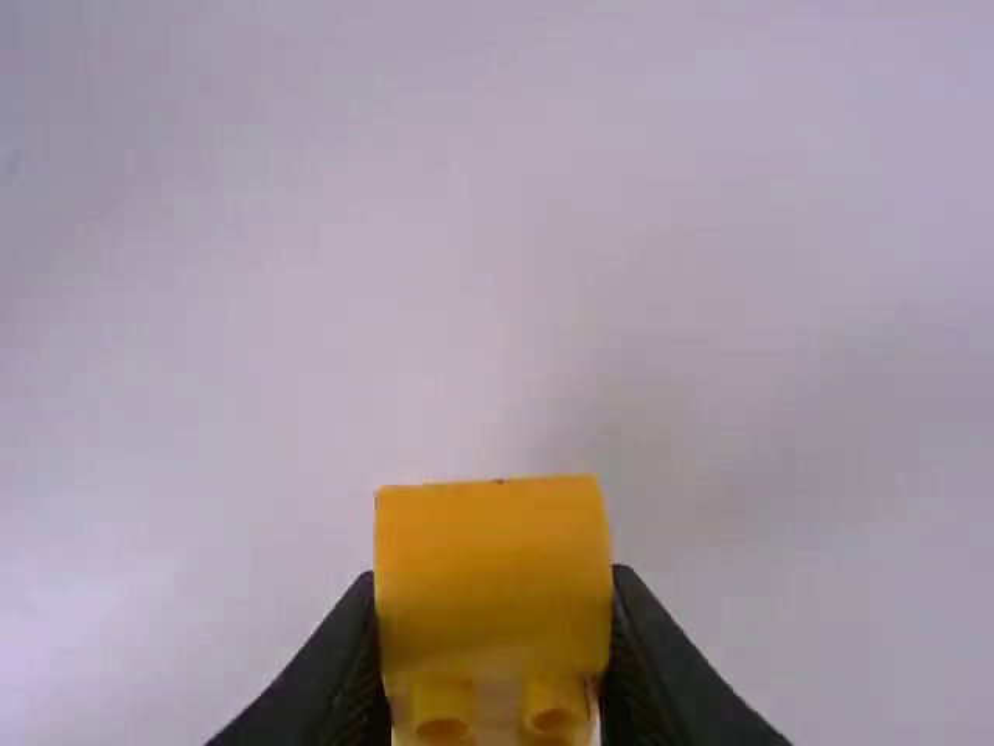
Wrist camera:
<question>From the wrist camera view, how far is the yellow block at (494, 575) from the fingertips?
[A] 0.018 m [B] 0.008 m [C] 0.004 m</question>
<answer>[A]</answer>
